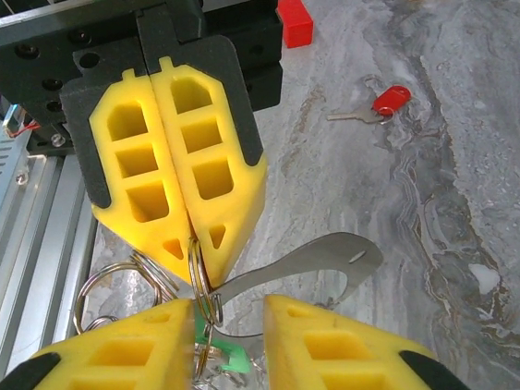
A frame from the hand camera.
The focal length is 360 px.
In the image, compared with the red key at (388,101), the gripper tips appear lower.
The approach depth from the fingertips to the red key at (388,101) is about 28 centimeters.
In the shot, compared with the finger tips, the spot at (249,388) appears lower.
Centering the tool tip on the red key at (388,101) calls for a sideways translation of 16 centimeters to the right.
